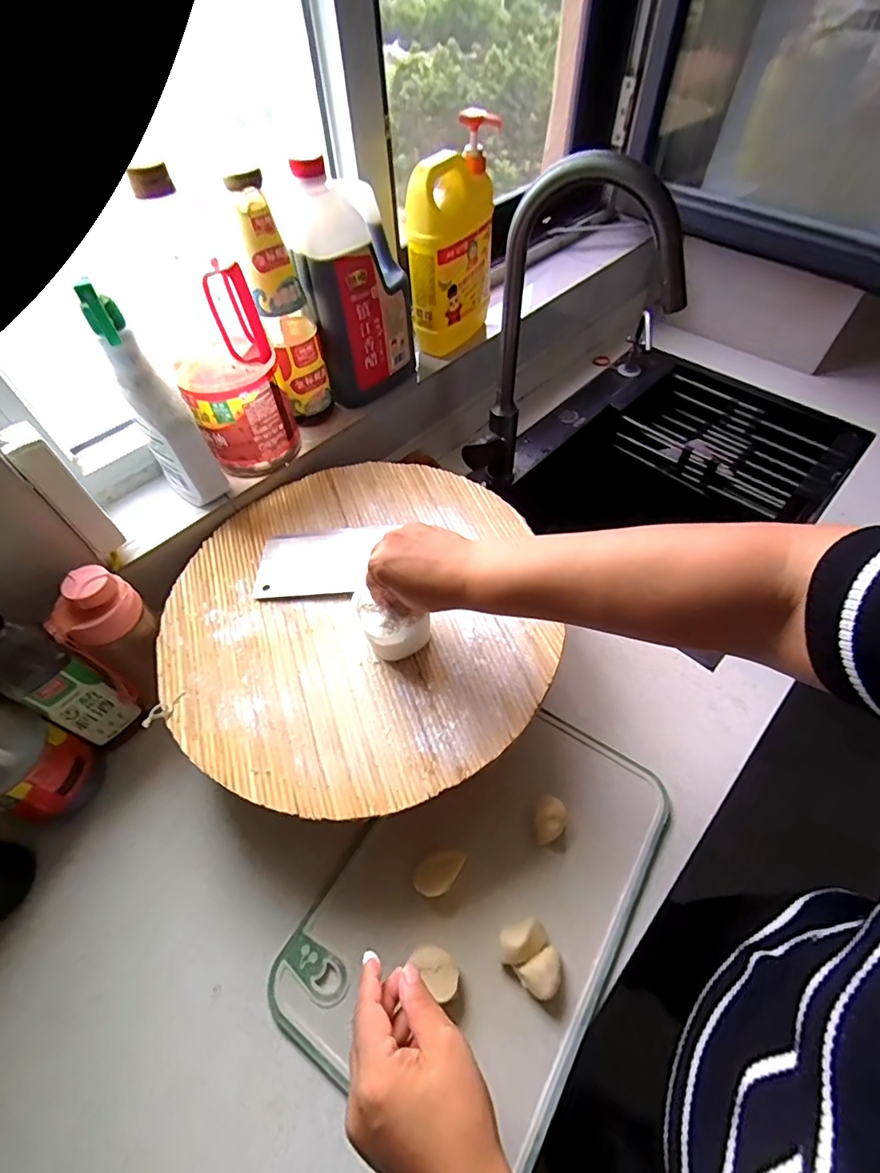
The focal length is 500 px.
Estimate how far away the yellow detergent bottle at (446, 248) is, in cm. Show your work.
Edges: (462, 110), (446, 358)
True size ≈ 35.5 cm
Apparent size = √((462 − 446)² + (358 − 110)²) = 249 px
Depth = focal length × true size ÷ apparent size = 500 × 35.5 ÷ 249 = 71.3 cm
